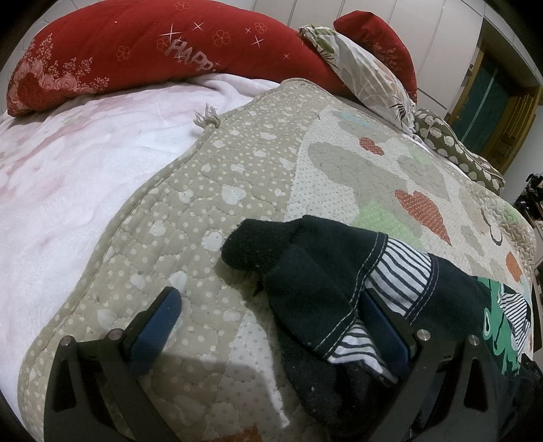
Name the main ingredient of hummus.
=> Chickpeas
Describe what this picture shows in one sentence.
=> A gripper reaches toward a dark piece of fabric with black-and-white striped parts, lying on a patterned beige cover on a bed with several pillows.
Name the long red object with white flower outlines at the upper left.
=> It is a pillow.
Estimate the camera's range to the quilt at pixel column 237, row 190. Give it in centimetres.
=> 14.7 cm
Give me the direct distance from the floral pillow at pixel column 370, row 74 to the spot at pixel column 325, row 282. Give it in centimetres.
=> 54.5 cm
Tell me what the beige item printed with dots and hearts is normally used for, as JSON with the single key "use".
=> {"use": "covering a bed and keeping a person warm"}
